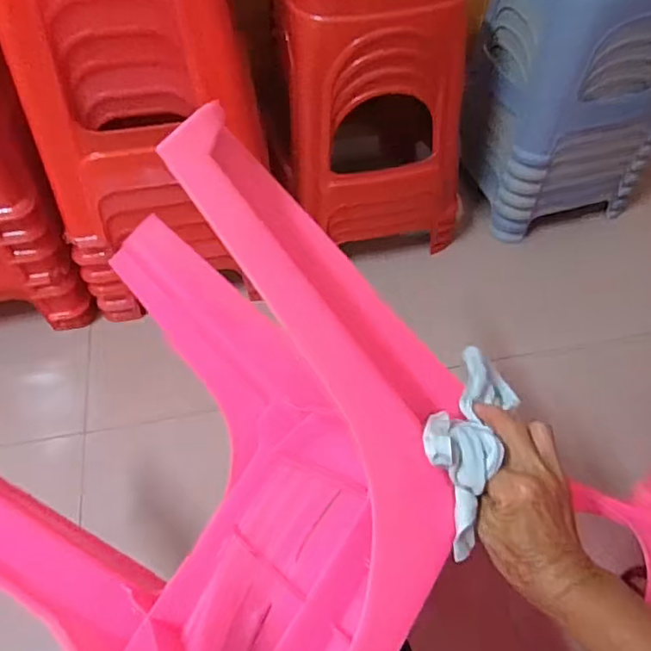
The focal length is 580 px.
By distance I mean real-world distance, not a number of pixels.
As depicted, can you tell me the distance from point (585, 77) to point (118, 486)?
1.002 m

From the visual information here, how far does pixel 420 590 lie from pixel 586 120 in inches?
35.21

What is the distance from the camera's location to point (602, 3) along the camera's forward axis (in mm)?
860

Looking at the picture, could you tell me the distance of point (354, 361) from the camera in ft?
1.227

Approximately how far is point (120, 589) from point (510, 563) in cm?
44.8

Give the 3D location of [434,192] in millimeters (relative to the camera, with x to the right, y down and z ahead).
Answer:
(201, -245, 1070)

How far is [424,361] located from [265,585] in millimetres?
226

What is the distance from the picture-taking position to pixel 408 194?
1.062 meters

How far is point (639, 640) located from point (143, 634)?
1.579 feet

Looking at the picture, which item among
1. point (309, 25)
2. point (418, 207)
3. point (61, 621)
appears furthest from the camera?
point (418, 207)

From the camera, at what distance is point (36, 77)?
75.3 cm

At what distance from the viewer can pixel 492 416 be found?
0.446 m

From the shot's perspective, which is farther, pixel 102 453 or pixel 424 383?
pixel 102 453

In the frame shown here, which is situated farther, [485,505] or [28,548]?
[28,548]

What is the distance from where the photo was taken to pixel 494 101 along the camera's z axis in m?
1.096

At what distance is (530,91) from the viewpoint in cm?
99.4

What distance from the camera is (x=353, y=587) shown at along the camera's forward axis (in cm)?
40.7

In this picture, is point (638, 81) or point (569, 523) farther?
point (638, 81)

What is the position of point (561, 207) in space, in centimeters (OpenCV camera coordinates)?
(47.0, -23.7, 115.8)

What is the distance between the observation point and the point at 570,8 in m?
0.881

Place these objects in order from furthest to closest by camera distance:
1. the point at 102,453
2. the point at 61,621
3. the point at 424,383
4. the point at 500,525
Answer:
the point at 102,453
the point at 61,621
the point at 424,383
the point at 500,525

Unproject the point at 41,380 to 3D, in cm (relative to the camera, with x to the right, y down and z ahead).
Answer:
(-76.4, 14.7, 156.1)

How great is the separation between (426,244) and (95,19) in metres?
0.686
